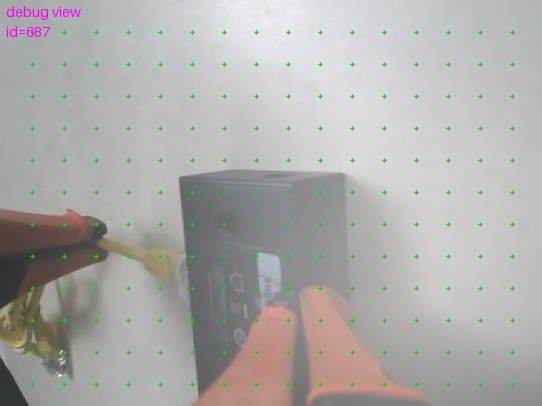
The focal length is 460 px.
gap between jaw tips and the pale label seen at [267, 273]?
1.9 cm

